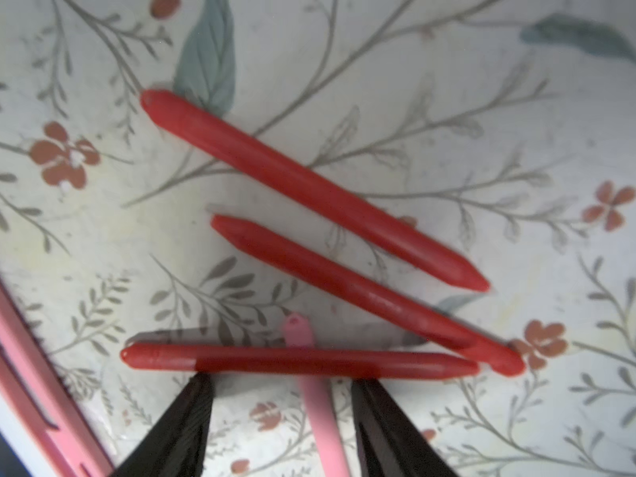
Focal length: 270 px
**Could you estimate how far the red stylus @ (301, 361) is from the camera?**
9.0 cm

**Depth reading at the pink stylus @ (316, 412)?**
10.0 cm

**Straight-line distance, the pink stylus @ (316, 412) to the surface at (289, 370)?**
2.2 cm

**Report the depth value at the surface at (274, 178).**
7.6 cm

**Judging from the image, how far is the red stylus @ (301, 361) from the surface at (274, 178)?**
5.7 cm

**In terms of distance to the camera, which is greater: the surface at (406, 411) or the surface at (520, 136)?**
The surface at (406, 411)

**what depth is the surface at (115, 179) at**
7.2 cm

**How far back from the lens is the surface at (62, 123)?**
6.7 cm

